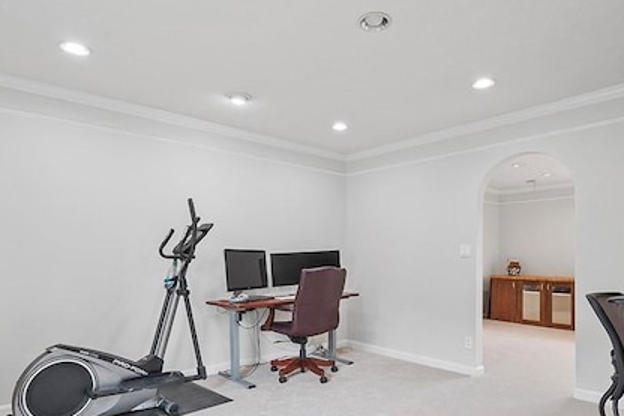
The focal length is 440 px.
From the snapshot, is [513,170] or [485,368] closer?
[485,368]

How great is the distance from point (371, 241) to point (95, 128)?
306cm

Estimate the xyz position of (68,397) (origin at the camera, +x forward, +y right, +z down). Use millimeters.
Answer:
(2702, -1551, 1209)

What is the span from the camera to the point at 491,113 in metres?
3.93

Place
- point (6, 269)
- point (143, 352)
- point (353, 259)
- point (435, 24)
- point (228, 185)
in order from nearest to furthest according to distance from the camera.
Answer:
point (435, 24) → point (6, 269) → point (143, 352) → point (228, 185) → point (353, 259)

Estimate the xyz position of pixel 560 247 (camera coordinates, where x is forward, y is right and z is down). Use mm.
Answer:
(7194, 4154, 669)

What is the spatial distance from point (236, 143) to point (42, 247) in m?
2.00

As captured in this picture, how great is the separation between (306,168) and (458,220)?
5.92 feet

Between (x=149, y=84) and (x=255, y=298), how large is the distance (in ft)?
6.70

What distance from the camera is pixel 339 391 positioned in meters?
3.53

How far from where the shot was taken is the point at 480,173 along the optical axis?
4159mm

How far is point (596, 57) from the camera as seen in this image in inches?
111

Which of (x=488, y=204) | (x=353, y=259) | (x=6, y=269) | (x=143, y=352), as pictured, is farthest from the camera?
(x=488, y=204)

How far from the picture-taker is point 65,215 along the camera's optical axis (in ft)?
11.0

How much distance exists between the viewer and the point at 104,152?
3610 millimetres

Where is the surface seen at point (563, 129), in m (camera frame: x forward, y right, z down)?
(3.65, 2.08, -0.63)

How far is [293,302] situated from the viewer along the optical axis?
4.00 m

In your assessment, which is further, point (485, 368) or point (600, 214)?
point (485, 368)

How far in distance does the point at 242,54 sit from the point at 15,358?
2603 millimetres

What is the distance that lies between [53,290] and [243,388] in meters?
1.67

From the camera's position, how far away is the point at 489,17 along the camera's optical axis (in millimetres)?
2367

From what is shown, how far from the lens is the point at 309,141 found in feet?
16.1

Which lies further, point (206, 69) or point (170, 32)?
point (206, 69)
